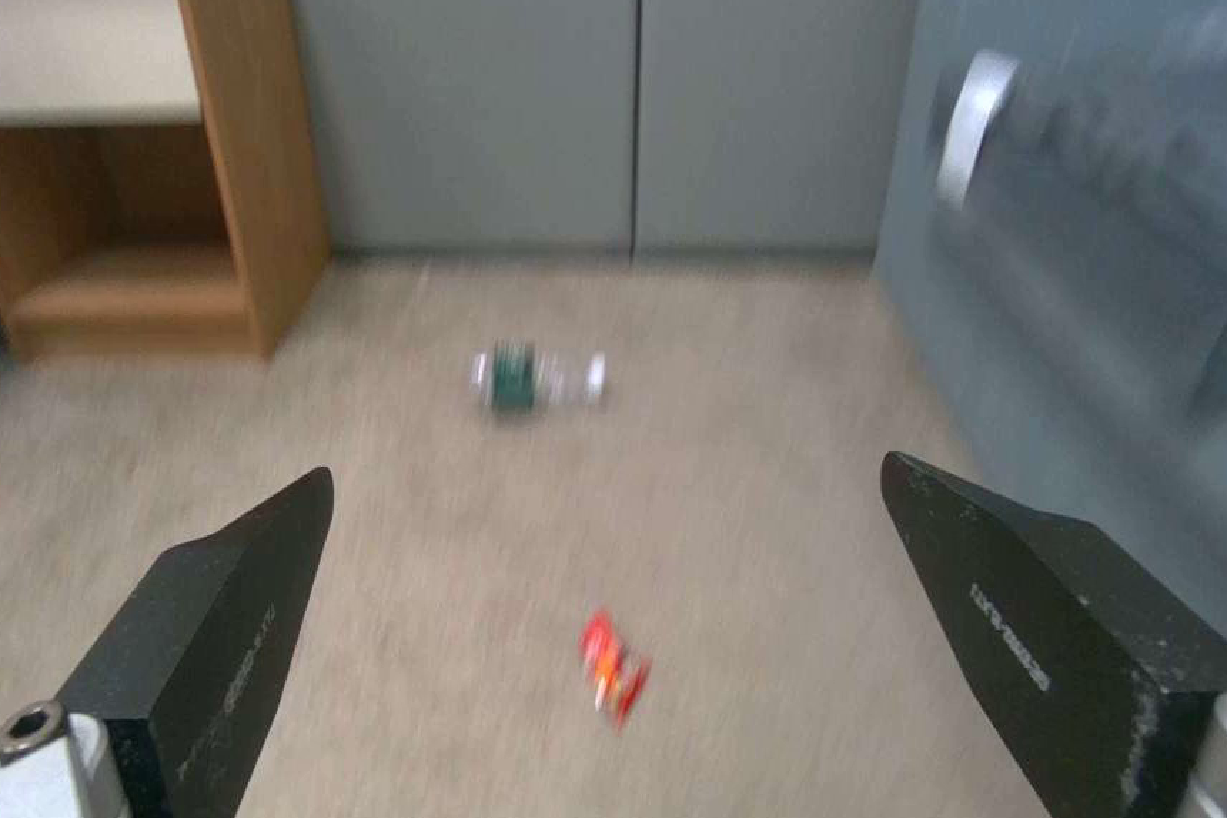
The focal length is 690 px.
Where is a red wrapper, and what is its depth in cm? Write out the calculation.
Pixel: (612, 665)
Edges: (579, 638), (636, 699)
Size in the image = √((636 − 579)² + (699 − 638)²) = 83 px
Physical size ≈ 6.6 cm
Distance = focal length × physical size ÷ size in the image = 690 × 6.6 ÷ 83 = 54.9 cm
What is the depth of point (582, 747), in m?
0.533
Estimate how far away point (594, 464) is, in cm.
77.1
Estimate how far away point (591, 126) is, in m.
1.031
